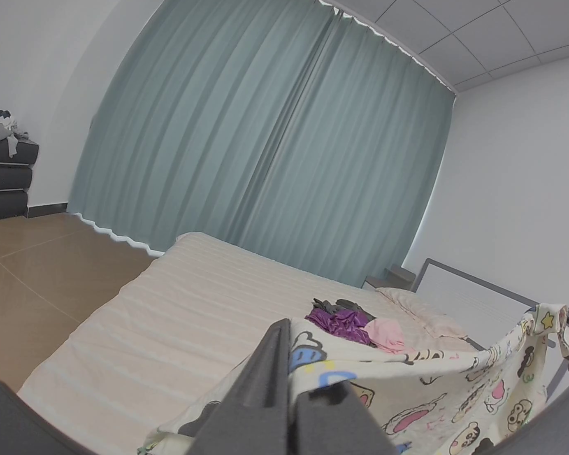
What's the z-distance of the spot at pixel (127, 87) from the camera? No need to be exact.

It's roughly 134 centimetres from the lens.

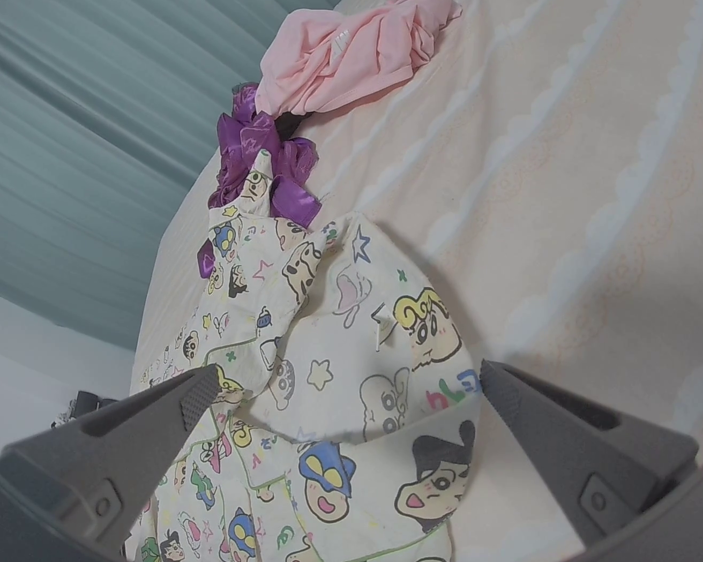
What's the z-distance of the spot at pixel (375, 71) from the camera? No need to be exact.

It's roughly 25 centimetres from the lens.

